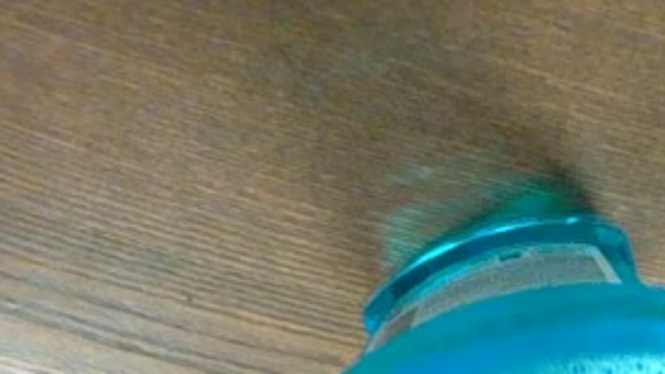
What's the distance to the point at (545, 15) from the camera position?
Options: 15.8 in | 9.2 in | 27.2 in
9.2 in
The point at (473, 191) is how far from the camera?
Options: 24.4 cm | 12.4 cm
24.4 cm
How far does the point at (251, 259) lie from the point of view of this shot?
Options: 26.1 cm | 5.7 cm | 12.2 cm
26.1 cm
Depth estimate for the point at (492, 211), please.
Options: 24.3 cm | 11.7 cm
24.3 cm
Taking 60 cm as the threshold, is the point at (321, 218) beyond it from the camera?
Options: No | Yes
No
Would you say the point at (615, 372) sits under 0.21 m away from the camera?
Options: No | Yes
Yes
